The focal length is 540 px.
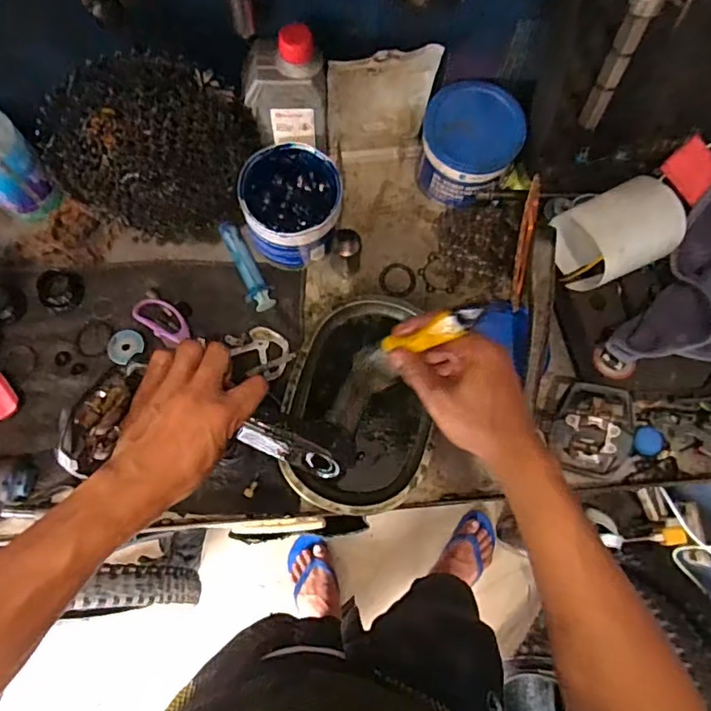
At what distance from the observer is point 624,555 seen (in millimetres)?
1019

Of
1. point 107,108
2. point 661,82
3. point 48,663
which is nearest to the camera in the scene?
point 107,108

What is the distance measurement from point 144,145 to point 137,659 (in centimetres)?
118.9

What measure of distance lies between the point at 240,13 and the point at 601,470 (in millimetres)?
529

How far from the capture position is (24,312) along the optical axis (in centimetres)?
58.3

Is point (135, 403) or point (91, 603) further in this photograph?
point (91, 603)

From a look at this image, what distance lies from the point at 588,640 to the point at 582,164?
0.48m

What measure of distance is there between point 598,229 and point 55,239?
566 mm

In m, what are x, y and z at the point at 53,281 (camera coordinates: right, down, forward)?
(-0.322, -0.079, 0.579)

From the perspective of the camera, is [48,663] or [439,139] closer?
[439,139]

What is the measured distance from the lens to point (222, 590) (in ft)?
4.18

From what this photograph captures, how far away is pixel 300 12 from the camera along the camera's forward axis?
476 mm

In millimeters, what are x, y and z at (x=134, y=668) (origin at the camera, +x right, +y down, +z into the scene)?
(-498, 705, 1225)

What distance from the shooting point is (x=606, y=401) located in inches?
20.60

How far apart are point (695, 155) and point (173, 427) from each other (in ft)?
1.91

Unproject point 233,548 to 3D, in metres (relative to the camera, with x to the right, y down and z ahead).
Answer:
(-0.293, 0.464, 1.308)

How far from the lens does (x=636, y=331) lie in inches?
20.15

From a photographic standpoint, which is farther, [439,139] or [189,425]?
[439,139]

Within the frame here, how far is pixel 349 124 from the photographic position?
0.62 meters

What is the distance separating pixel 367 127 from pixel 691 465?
1.654ft

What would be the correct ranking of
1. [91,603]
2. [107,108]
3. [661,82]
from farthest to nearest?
[91,603] → [661,82] → [107,108]

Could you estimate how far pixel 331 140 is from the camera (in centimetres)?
63.3

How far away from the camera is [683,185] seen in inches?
22.31
